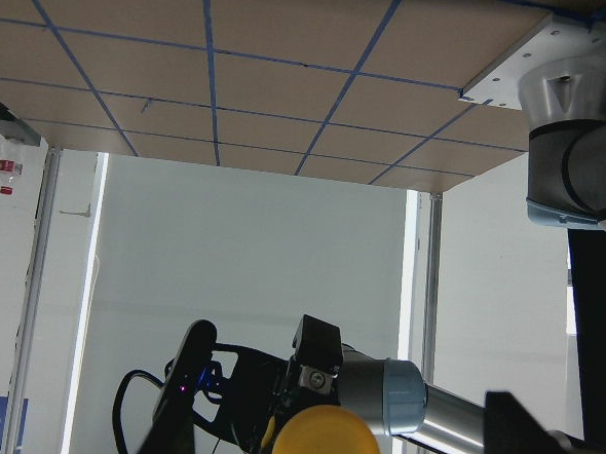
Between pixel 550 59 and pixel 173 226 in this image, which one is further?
pixel 173 226

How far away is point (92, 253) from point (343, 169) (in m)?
1.378

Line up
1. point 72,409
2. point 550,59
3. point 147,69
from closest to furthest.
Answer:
point 550,59
point 147,69
point 72,409

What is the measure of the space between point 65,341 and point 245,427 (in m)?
2.118

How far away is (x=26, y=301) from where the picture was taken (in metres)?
1.240

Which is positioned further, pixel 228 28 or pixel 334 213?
pixel 334 213

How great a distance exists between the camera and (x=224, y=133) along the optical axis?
1.143m

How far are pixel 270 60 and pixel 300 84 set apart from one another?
9.6 centimetres

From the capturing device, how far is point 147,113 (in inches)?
41.53

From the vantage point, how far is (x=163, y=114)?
3.435ft

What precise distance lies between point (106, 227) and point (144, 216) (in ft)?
0.587

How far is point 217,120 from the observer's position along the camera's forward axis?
1067 millimetres

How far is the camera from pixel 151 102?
986 millimetres

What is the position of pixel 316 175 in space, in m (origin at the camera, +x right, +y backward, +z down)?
(0.043, -1.468, -0.160)

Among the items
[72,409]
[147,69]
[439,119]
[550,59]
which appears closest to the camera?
[550,59]

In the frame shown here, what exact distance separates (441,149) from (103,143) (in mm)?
890

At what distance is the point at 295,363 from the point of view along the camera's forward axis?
29.5 centimetres

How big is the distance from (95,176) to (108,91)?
4.617ft

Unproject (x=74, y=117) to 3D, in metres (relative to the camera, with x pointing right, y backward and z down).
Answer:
(-0.534, -1.113, -0.256)

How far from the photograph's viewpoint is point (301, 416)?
19.8cm

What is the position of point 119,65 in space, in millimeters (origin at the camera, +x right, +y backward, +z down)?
(-320, -830, -282)

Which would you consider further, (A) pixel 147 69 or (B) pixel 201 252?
(B) pixel 201 252

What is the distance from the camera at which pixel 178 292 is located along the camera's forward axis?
2.222 metres
